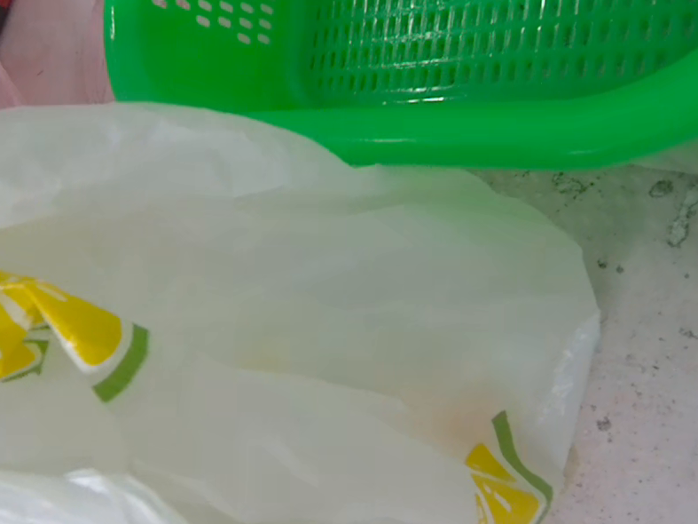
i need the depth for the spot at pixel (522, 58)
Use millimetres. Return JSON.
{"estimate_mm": 260}
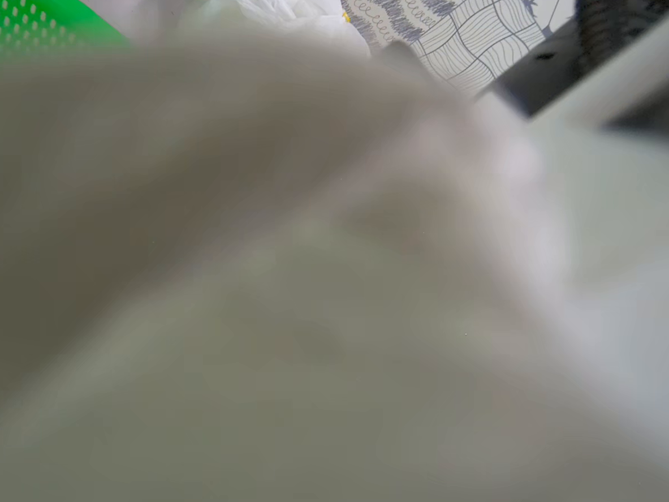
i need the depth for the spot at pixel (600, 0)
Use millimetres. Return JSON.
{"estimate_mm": 81}
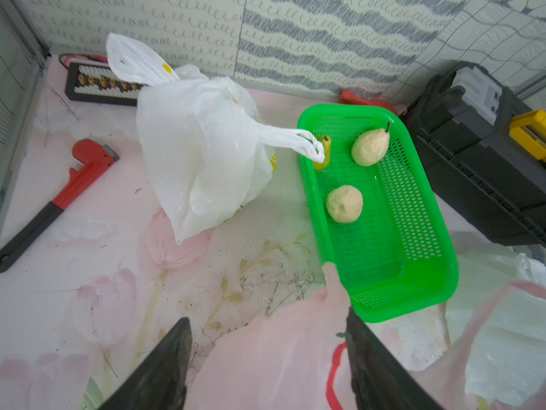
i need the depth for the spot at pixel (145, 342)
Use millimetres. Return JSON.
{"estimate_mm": 345}
